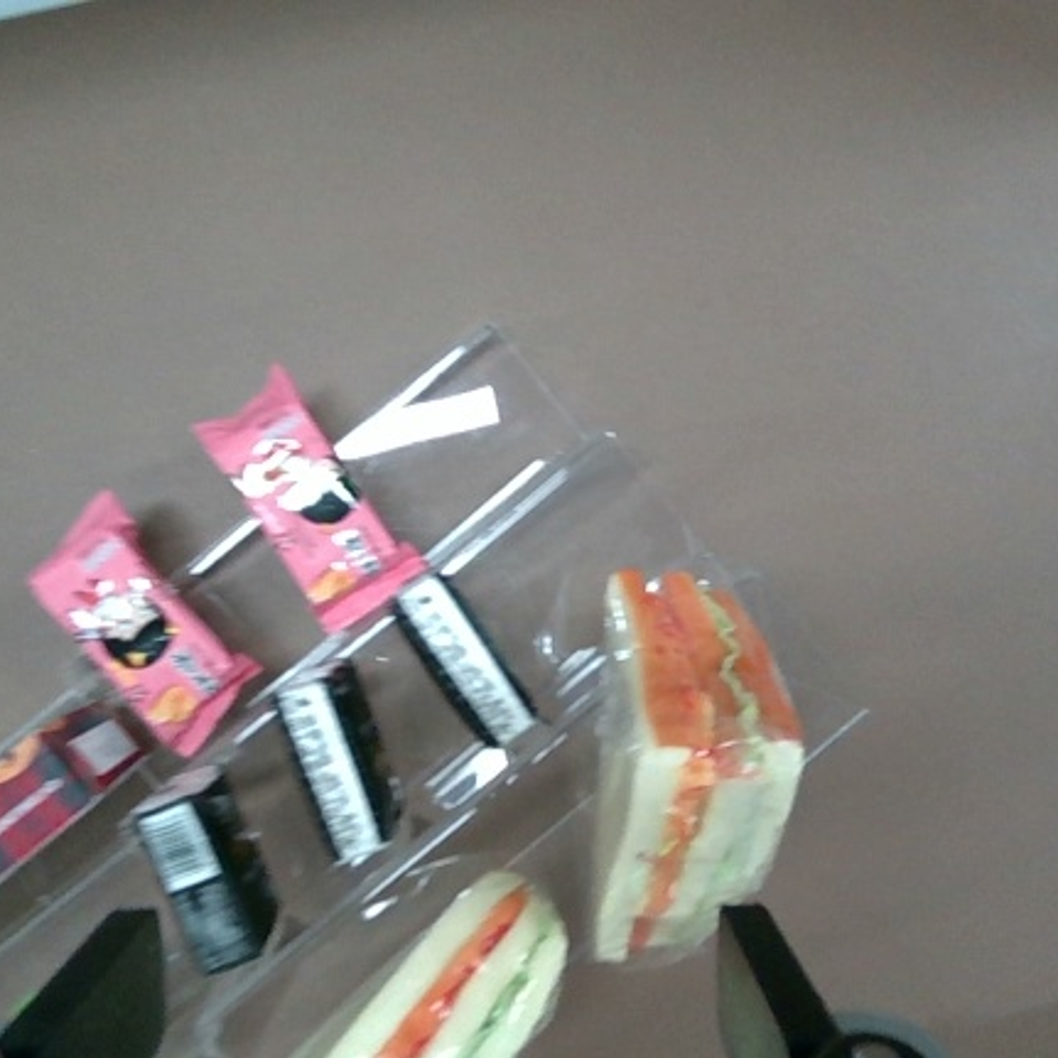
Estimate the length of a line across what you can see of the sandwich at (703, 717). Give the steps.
Actual size ~ 13.1 cm
Edge pixels: (691, 943), (710, 588)
Size in the image = sqrt((710 - 691)**2 + (943 - 588)**2) = 356 px
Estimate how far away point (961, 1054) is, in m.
0.540
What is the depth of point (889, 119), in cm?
52.6
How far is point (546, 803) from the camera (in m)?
0.520
